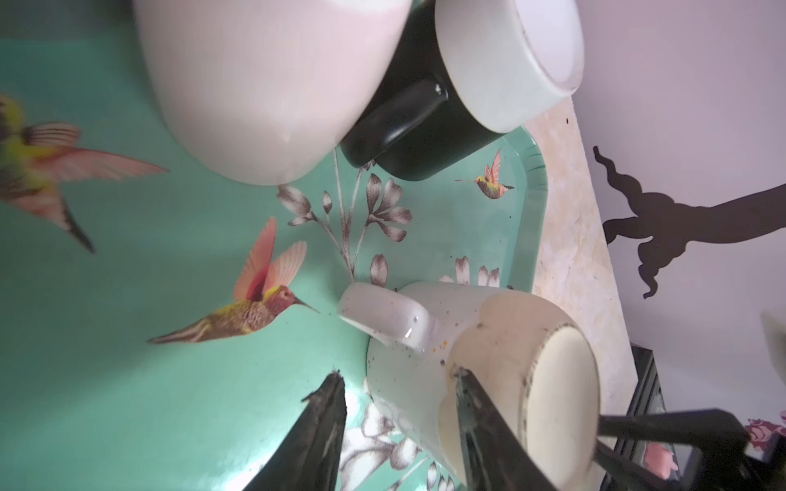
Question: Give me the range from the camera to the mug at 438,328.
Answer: About 12.7 centimetres.

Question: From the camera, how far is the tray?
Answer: About 10.7 centimetres.

